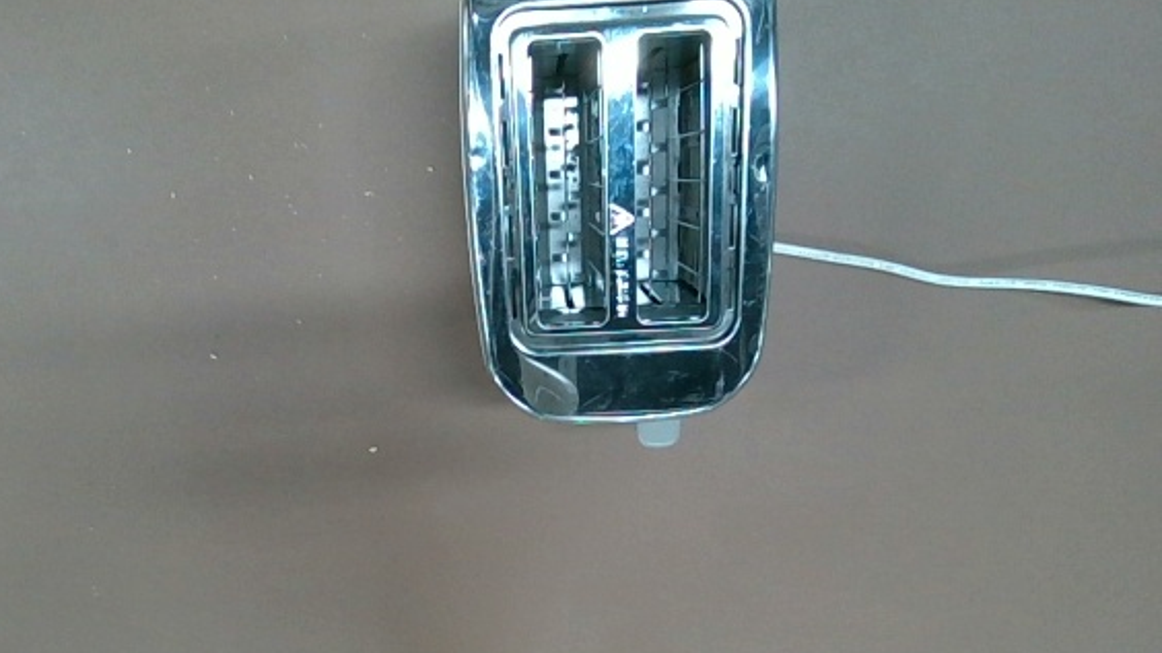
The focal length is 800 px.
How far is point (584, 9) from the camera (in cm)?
36.8
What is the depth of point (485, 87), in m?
0.383
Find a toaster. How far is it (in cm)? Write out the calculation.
Pixel: (619, 182)
Edges: (464, 181), (775, 181)
Size in pixels = 775 − 464 = 311 px
Physical size ≈ 15.4 cm
Distance = focal length × physical size ÷ size in pixels = 800 × 15.4 ÷ 311 = 39.6 cm
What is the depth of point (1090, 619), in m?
0.655
